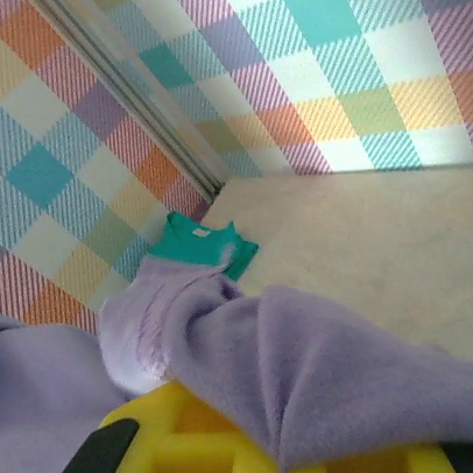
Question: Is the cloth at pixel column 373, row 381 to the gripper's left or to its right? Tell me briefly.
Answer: Right.

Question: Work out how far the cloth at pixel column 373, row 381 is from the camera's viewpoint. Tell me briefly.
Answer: 6.9 centimetres.

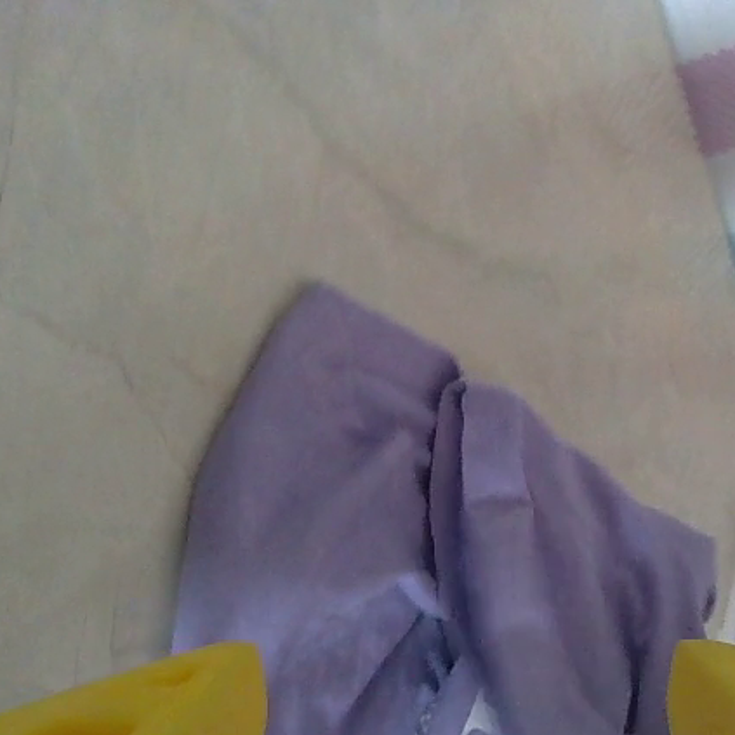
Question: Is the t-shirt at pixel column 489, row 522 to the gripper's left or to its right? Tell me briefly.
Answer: Right.

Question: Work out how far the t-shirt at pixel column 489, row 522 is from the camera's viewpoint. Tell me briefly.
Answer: 27.9 centimetres.

